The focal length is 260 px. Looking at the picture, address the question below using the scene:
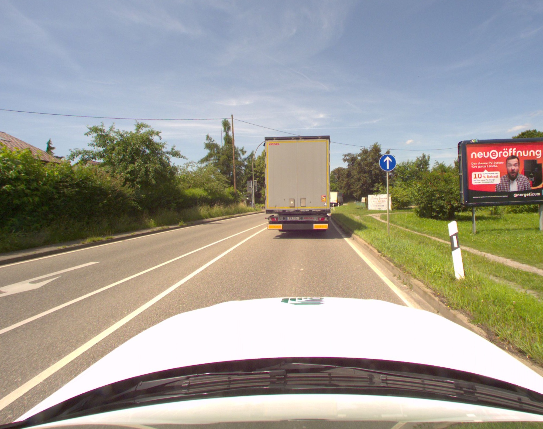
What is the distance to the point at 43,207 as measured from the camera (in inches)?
401

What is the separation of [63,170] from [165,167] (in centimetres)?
620

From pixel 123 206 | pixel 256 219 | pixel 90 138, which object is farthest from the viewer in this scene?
pixel 256 219

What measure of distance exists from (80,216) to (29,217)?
218 centimetres

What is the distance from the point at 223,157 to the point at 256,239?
95.6 feet

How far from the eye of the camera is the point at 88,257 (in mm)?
7893

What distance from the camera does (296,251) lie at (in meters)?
7.85

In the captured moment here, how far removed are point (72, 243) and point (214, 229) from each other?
5.97m

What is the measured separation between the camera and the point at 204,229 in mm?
14449

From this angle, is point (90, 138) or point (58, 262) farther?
point (90, 138)

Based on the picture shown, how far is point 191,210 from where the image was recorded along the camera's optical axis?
67.9 ft

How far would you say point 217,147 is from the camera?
131 feet

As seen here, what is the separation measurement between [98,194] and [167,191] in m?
6.35

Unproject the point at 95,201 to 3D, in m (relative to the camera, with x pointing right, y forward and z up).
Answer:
(-7.71, 12.50, 0.62)

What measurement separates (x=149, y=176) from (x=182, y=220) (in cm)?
381

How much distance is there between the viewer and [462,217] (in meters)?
17.2

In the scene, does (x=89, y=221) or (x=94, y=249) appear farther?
(x=89, y=221)

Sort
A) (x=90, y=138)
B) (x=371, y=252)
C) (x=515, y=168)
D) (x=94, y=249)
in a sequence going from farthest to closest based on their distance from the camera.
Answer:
(x=90, y=138) > (x=515, y=168) > (x=94, y=249) > (x=371, y=252)

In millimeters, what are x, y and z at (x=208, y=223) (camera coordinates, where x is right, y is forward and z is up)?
(-4179, 18403, -533)

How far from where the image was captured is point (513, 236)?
941cm

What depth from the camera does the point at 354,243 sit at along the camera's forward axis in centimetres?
884

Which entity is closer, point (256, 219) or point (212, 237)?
point (212, 237)

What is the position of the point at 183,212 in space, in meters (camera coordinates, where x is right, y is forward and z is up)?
(-6.15, 19.43, 0.23)
